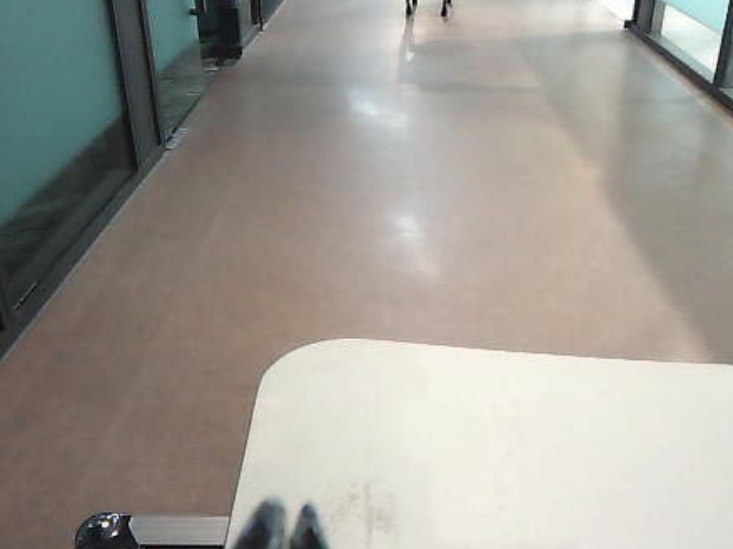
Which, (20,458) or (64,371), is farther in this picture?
(64,371)

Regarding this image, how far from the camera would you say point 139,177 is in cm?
221.5

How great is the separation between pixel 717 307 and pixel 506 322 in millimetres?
475

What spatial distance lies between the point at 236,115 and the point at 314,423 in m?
2.497

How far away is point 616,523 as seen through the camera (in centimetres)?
31.2

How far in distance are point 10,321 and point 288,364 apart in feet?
4.373

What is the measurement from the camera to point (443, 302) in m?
1.705

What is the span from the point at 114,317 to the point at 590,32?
2999mm

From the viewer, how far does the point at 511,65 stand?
3.264 m

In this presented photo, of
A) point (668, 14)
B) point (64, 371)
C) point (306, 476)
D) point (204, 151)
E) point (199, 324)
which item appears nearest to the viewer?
point (306, 476)

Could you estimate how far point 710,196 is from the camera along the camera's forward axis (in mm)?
2178

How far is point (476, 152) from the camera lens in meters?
2.458

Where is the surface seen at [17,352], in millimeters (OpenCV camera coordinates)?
(-698, 156, 1530)

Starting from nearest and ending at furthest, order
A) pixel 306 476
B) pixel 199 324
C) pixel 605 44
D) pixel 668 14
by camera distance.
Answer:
pixel 306 476 → pixel 199 324 → pixel 668 14 → pixel 605 44

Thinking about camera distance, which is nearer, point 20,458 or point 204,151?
point 20,458

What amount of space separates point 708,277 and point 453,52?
1.988m

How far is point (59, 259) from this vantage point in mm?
1766

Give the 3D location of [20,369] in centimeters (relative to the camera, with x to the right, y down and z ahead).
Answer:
(-66.9, 18.3, 148.2)

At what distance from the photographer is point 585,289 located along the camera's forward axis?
5.753 feet

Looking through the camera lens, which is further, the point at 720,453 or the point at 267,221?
the point at 267,221

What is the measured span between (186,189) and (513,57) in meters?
1.814

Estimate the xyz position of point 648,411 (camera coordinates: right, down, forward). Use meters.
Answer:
(0.136, 0.066, 0.371)

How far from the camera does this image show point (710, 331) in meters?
1.615
